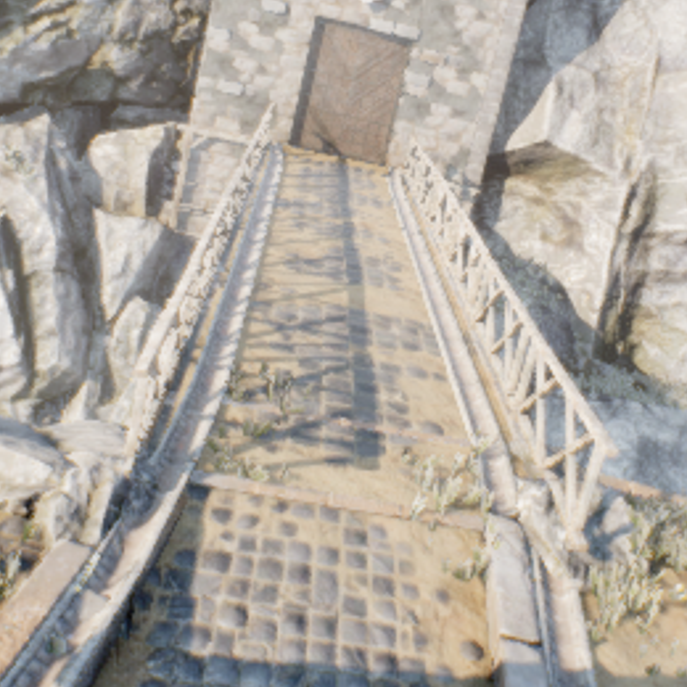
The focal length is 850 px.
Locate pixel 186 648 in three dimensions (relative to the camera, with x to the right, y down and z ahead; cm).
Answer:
(-116, 223, 712)

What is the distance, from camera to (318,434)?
970cm

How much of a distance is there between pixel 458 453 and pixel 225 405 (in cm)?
263

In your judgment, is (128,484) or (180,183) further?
(180,183)

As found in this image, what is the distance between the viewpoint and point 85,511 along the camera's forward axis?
24.9 ft

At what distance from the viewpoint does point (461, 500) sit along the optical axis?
9.09 metres

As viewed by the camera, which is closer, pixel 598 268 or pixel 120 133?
pixel 598 268

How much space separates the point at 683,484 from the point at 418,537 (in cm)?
1539

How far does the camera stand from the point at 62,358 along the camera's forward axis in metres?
24.1

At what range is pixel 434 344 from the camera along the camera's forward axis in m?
12.9

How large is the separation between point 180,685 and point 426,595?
224 centimetres

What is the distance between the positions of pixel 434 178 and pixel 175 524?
1294cm

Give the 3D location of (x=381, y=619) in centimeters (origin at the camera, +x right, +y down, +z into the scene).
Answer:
(36, 223, 771)

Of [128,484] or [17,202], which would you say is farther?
[17,202]

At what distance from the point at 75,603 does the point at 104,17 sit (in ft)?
70.5

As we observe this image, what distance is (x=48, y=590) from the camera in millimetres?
6737

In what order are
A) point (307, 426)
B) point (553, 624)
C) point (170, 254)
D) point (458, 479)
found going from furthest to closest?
point (170, 254) → point (307, 426) → point (458, 479) → point (553, 624)

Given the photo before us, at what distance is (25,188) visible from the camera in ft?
78.9

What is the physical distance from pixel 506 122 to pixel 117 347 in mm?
13494

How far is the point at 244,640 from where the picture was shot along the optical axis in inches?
287

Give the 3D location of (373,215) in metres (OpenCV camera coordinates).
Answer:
(0.74, -3.05, 19.42)

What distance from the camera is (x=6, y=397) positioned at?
952 inches

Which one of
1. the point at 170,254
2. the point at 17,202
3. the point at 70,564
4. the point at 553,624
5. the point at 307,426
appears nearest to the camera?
the point at 70,564
